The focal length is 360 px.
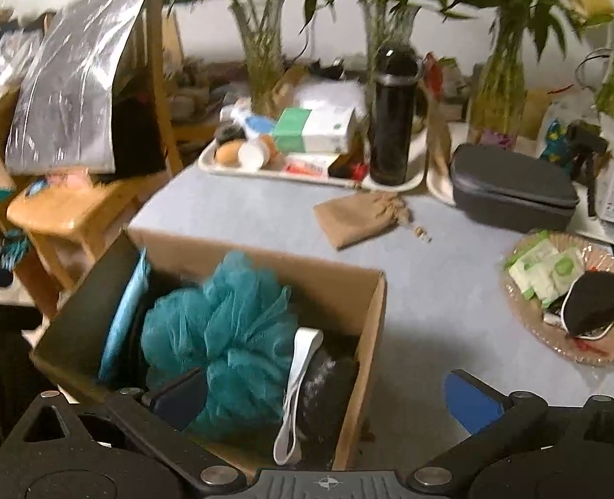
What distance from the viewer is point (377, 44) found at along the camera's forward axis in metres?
0.569

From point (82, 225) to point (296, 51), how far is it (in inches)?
36.22

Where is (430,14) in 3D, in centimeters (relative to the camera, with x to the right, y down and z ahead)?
(36.0, -73.1, 90.6)

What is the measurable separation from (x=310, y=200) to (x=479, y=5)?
45.4 centimetres

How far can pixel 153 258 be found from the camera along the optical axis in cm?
34.9

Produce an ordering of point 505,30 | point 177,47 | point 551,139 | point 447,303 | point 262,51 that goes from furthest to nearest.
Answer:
point 177,47 > point 262,51 > point 551,139 > point 505,30 > point 447,303

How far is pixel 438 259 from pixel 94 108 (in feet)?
2.516

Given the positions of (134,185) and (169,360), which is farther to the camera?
(134,185)

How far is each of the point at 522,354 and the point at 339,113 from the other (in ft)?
1.587

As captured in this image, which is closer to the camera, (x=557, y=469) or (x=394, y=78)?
(x=557, y=469)

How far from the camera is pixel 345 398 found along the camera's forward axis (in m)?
0.222

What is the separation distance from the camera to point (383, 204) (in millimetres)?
555

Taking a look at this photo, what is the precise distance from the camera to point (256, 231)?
1.832 ft

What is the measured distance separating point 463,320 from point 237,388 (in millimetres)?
308

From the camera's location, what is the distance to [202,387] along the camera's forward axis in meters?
0.118

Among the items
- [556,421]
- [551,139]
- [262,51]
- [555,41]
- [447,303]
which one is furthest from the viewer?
[555,41]

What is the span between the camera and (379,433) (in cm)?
33.4

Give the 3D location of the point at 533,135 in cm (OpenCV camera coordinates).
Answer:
(53.1, -28.6, 72.3)

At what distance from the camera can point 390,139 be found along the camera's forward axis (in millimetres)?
552

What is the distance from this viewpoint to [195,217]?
59.7cm

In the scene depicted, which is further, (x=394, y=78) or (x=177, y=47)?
(x=177, y=47)

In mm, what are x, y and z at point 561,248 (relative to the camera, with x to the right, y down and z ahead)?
(378, -11, 449)

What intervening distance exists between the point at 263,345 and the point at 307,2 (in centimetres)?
65.5
